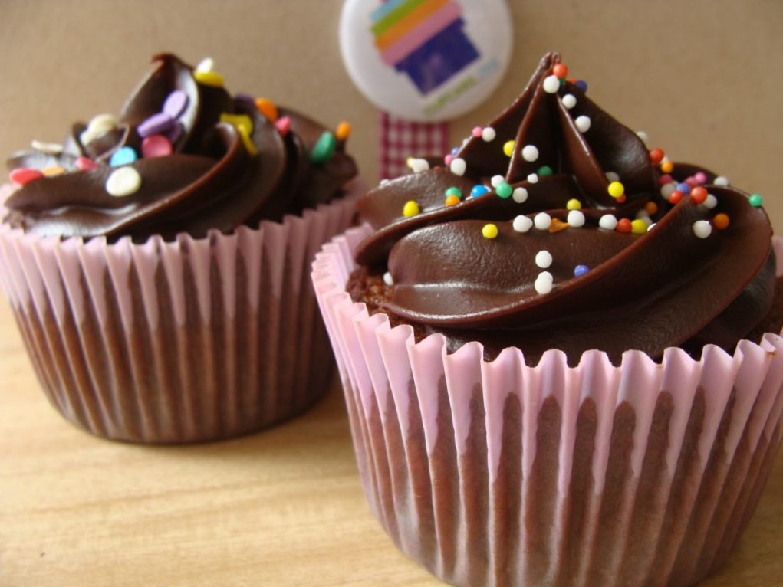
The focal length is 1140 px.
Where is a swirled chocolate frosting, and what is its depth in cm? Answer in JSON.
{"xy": [568, 239], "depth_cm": 16.6}
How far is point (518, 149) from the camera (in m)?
0.177
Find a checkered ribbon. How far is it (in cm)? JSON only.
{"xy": [409, 143], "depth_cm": 24.6}
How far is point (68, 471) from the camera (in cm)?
20.1
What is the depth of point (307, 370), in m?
0.216
